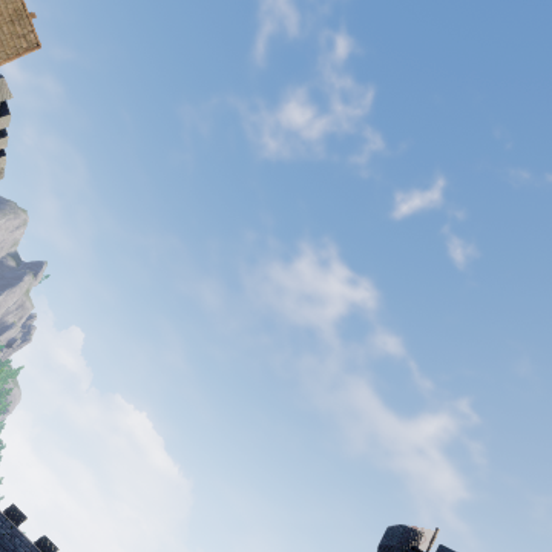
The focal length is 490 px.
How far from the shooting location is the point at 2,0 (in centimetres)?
1352

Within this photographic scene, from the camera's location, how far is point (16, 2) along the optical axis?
14.1m

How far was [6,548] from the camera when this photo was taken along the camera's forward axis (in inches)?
1136

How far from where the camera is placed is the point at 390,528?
80.3ft
